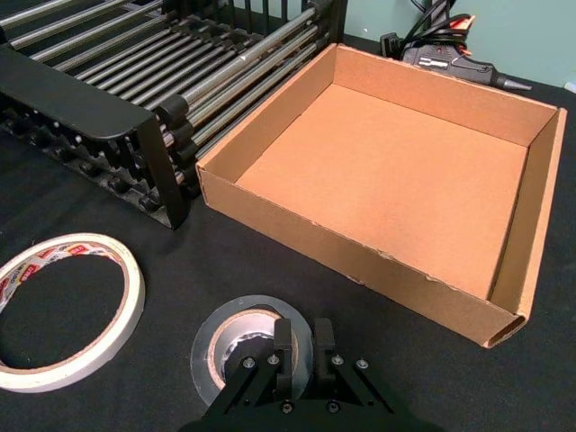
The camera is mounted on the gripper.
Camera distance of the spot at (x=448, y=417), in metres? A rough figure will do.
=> 0.17
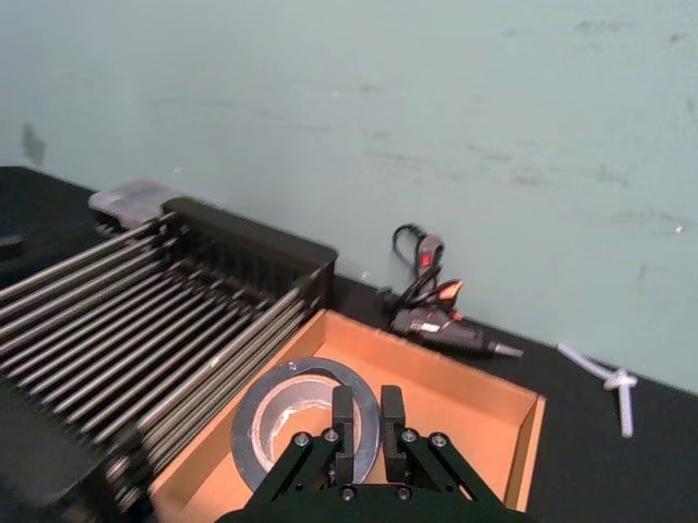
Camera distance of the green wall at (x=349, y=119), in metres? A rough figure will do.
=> 0.42
